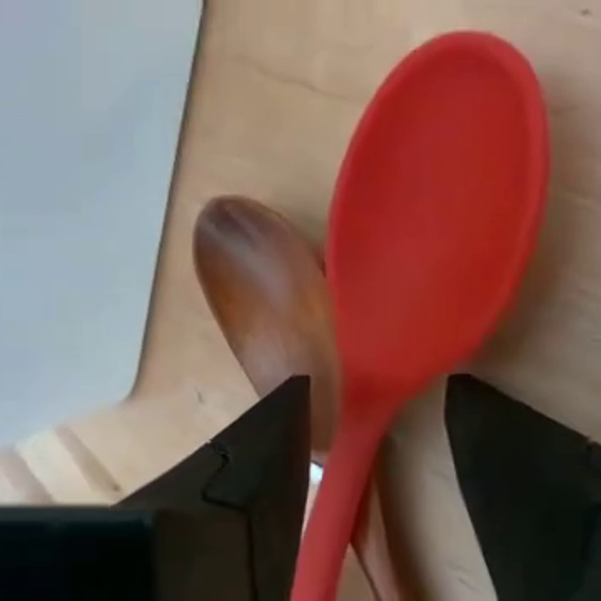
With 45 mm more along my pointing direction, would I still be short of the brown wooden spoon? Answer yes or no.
No

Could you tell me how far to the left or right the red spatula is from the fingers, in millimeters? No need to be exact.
10 mm to the right

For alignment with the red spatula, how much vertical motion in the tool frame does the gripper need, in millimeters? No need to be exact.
39 mm up

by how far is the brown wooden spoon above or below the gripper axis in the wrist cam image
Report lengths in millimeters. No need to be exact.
19 mm up

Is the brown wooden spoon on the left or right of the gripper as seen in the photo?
Left

